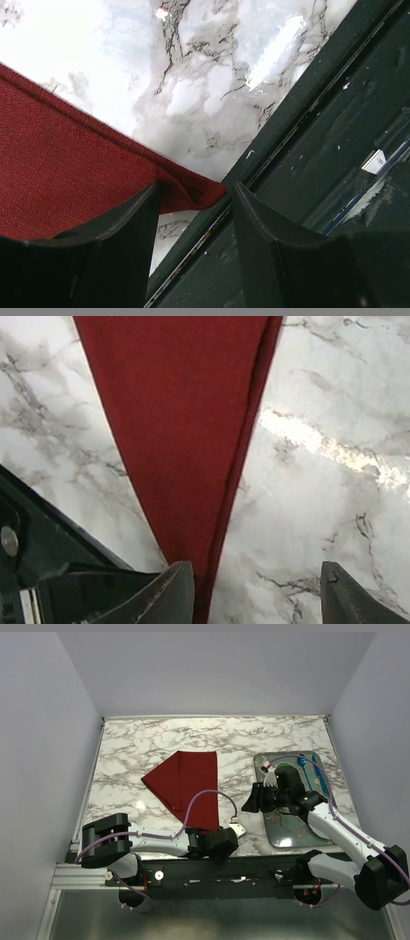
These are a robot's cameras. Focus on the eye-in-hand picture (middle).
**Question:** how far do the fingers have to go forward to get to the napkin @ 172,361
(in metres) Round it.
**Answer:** About 0.19 m.

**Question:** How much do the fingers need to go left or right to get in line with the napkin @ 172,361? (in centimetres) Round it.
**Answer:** 6 cm to the left, roughly.

